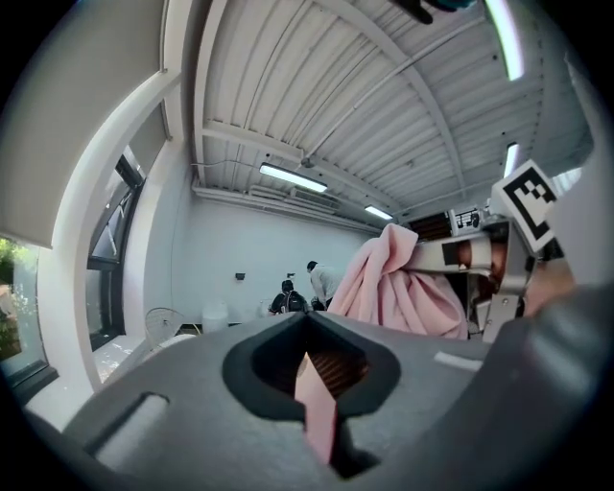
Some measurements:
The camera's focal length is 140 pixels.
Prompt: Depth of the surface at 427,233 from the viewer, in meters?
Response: 4.372 m

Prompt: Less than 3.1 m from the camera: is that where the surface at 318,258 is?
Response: Nope

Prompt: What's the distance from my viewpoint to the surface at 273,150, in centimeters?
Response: 177.1 cm

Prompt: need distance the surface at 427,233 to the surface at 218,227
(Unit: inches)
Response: 251.8 in

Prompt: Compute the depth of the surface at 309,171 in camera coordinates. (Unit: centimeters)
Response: 253.6 cm

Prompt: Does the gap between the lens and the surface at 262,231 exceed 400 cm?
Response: Nope

